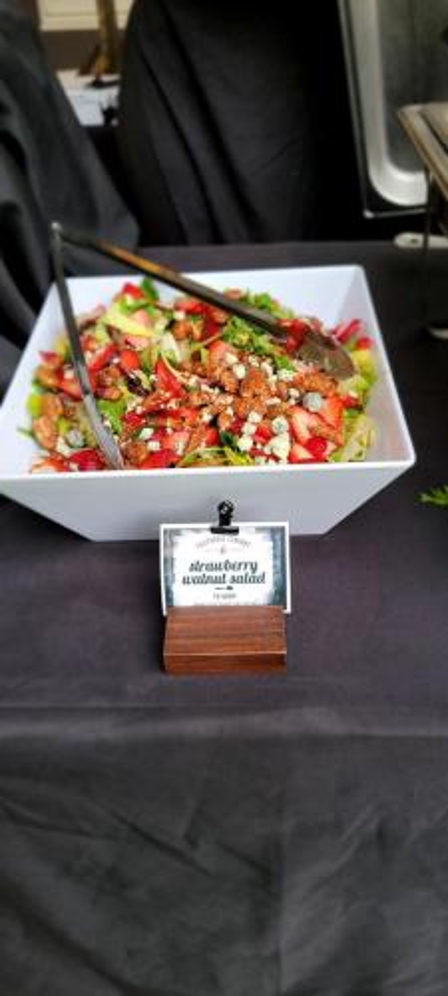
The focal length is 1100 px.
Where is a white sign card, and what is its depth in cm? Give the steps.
Pixel: (225, 564)
Endpoints: (160, 566), (287, 564)
Size in the image = √((287 − 160)² + (566 − 564)²) = 127 px
True size ≈ 9.1 cm
Depth = focal length × true size ÷ size in the image = 1100 × 9.1 ÷ 127 = 78.8 cm
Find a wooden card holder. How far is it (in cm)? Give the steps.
Pixel: (225, 640)
Endpoints: (166, 642), (285, 638)
Size in the image = √((285 − 166)² + (642 − 638)²) = 119 px
True size ≈ 8.4 cm
Depth = focal length × true size ÷ size in the image = 1100 × 8.4 ÷ 119 = 77.6 cm
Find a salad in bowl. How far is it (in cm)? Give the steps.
Pixel: (200, 387)
Endpoints: (32, 387), (371, 387)
Size in the image = 371 − 32 = 339 px
True size ≈ 27.9 cm
Depth = focal length × true size ÷ size in the image = 1100 × 27.9 ÷ 339 = 90.5 cm
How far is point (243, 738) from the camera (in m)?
0.759
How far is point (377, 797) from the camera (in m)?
0.788
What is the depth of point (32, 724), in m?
0.765
